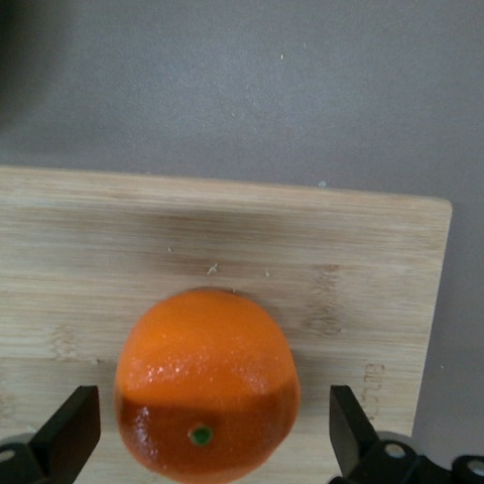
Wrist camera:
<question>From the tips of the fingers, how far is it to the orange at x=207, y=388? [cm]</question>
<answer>3.2</answer>
